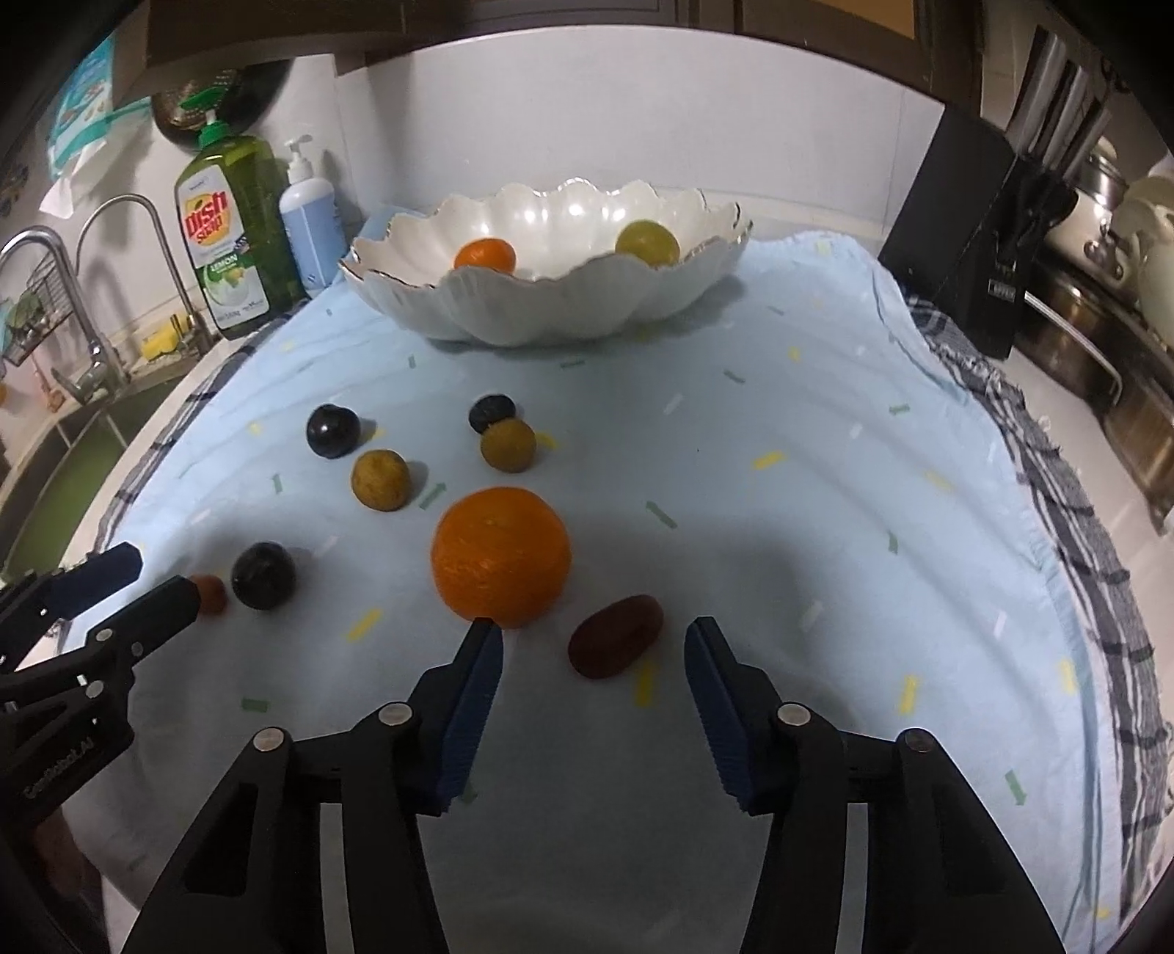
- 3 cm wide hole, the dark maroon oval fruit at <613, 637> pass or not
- yes
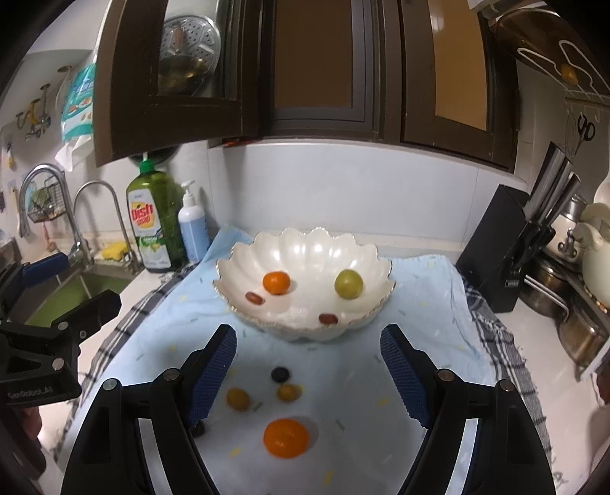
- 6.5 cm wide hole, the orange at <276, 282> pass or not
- yes
